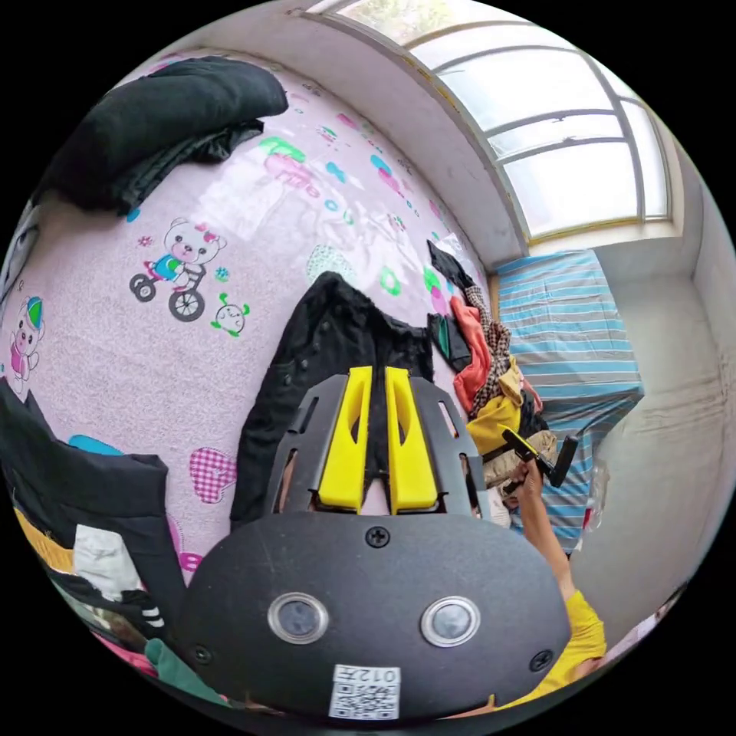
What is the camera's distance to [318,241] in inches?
15.52

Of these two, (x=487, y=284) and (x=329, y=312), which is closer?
(x=329, y=312)

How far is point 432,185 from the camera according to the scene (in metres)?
0.99

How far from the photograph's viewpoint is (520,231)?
1067 mm

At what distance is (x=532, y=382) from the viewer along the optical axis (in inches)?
39.53

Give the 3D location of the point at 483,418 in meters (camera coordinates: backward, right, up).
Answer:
(-0.692, 0.392, -0.151)

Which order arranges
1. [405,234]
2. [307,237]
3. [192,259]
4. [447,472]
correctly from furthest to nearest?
[405,234] > [307,237] > [192,259] > [447,472]

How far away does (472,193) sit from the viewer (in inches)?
37.64

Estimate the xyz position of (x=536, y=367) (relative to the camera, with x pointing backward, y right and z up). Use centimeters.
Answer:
(-100.3, 92.0, 4.3)

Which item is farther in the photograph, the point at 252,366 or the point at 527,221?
the point at 527,221

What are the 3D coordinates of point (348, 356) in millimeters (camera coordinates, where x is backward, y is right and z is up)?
(-405, -45, 35)

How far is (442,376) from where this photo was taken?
688mm

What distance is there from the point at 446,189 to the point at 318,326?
134.7cm

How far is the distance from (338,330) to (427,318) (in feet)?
1.22

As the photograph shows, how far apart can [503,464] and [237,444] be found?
99.7 cm

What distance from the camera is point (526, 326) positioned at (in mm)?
1101

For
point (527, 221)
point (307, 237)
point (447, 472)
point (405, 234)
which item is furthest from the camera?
point (527, 221)

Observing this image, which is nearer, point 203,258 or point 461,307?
point 203,258

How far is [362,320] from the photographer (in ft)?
1.40

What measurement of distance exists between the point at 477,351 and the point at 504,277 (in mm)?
994

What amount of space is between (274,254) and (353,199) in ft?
1.15

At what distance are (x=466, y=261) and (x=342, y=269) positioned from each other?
0.85 metres

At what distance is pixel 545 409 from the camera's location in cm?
95.5
